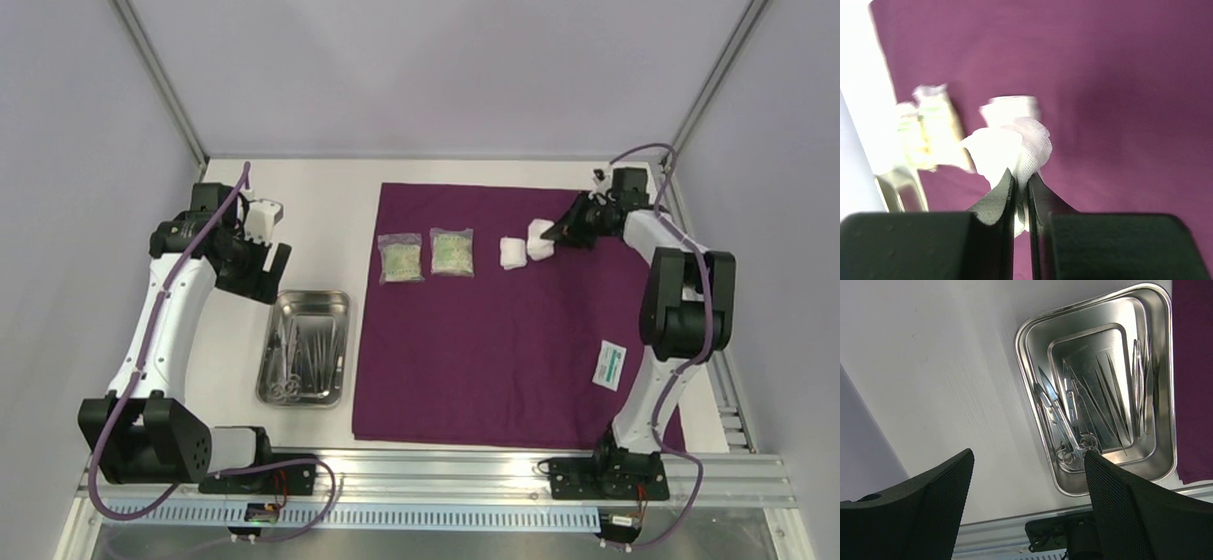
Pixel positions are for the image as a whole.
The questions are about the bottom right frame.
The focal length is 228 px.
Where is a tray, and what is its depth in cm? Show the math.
Position in the image: (1041, 329)
Opposite edges: (1034, 414), (1173, 375)
Apparent size = √((1173 - 1034)² + (414 - 375)²) = 144 px
Physical size ≈ 15.7 cm
Depth = focal length · physical size / apparent size = 228 · 15.7 / 144 = 24.9 cm
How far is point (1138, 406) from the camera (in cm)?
29.8
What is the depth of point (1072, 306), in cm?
21.9
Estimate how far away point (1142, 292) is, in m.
0.23
